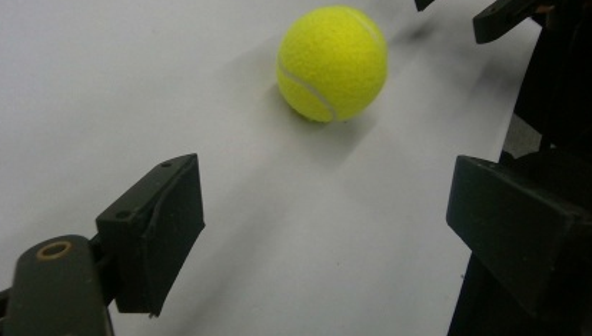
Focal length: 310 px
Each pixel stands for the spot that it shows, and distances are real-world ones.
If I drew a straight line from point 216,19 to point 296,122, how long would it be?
10.2 centimetres
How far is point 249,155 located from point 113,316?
10.0 centimetres
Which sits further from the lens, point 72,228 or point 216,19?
point 216,19
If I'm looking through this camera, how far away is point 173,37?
20.5 centimetres
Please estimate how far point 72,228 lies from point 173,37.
13.4 centimetres
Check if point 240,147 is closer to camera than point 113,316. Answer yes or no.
no
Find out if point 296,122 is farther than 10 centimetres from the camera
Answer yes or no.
yes
